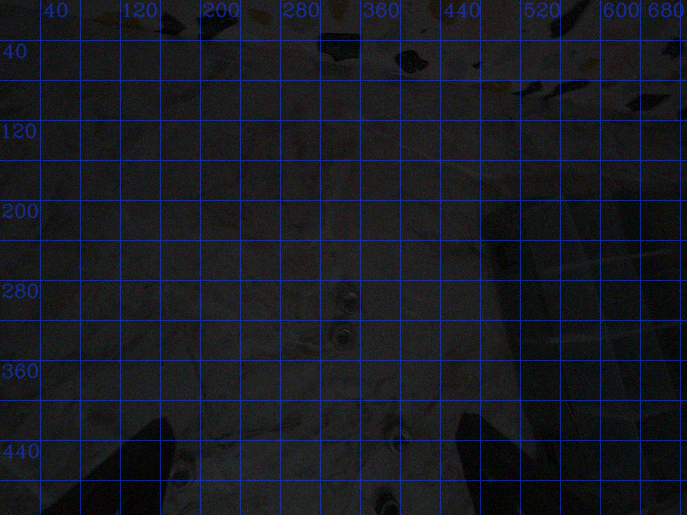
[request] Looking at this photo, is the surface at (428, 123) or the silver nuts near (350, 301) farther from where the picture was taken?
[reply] The surface at (428, 123)
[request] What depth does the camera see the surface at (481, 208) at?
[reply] About 38.4 centimetres
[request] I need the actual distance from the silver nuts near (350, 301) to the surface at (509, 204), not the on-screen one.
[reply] About 20.1 centimetres
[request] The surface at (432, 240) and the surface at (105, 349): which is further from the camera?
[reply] The surface at (432, 240)
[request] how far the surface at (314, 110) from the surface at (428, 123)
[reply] About 14.9 centimetres
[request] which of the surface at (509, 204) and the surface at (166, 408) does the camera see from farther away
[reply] The surface at (509, 204)
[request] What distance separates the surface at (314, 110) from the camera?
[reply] About 35.1 centimetres
